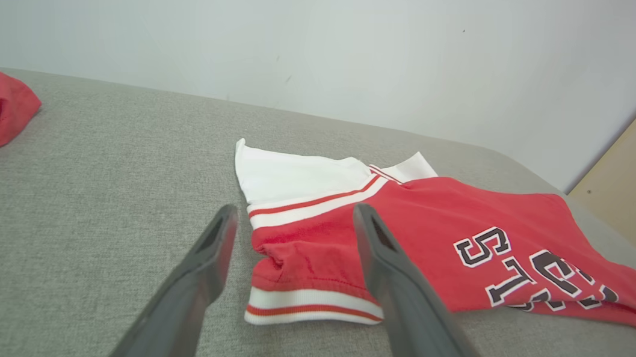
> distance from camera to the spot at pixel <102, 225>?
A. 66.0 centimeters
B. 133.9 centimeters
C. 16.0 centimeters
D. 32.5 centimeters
C
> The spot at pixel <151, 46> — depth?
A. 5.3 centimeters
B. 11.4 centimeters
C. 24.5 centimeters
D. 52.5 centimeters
D
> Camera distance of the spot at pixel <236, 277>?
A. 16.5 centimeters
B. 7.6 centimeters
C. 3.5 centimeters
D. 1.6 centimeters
A
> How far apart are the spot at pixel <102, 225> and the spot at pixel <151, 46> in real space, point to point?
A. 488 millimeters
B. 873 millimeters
A
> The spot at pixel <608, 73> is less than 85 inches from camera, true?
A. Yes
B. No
A
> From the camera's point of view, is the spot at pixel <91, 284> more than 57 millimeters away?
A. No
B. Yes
B
